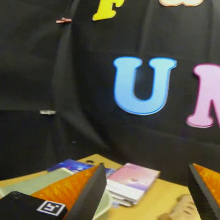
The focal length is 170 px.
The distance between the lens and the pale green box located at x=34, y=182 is 46.4 cm.
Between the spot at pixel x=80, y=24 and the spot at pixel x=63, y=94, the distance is 59.6 cm.
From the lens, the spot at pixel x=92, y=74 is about 101.9 cm away.
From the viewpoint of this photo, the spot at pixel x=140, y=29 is 80.3 cm away.
